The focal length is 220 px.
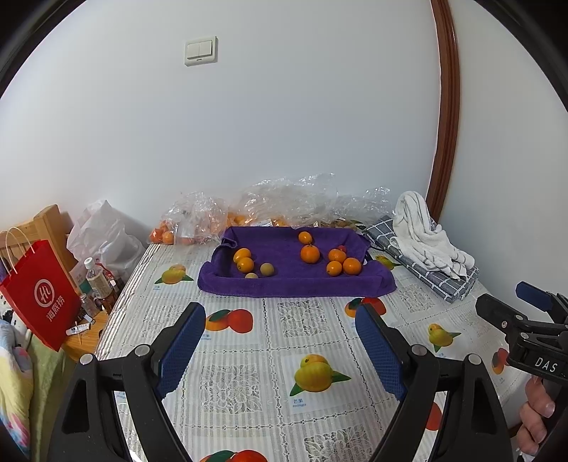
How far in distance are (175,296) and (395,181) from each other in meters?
0.72

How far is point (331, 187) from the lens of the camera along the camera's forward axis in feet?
1.85

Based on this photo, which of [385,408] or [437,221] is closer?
[385,408]

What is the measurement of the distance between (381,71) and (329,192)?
1.412 feet

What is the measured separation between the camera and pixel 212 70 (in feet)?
1.37

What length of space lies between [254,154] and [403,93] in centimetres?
51.9

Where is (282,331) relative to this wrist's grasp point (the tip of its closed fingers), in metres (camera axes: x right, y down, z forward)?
(0.001, 0.100, 0.198)

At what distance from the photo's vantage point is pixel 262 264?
43.5 cm

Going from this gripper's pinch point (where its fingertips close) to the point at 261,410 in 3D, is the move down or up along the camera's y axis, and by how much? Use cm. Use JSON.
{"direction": "down", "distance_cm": 16.7}

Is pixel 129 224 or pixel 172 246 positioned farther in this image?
pixel 129 224

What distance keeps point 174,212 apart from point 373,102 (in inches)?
25.52

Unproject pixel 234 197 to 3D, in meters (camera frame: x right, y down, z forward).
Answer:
(-0.135, -0.143, 0.610)

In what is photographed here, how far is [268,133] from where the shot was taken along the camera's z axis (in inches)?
21.10

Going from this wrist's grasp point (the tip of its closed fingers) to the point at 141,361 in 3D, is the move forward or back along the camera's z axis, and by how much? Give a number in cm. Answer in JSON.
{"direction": "back", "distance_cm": 7.0}

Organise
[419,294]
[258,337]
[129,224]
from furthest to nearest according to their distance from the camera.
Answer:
[129,224] → [419,294] → [258,337]

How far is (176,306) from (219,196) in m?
0.36

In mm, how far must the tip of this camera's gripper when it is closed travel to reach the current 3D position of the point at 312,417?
193

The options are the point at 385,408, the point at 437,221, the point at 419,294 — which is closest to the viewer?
the point at 385,408

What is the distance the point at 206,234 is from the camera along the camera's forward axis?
1.702ft

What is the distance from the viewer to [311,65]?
43.8cm

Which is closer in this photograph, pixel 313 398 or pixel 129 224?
pixel 313 398

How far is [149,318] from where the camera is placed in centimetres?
32.3

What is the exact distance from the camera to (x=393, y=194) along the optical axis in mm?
673

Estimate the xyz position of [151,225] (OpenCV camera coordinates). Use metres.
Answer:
(-0.431, -0.070, 0.632)

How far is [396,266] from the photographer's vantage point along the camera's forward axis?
0.48 m

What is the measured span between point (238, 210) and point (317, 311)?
1.137 ft

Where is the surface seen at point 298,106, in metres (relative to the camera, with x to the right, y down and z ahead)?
(0.047, -0.379, 0.503)
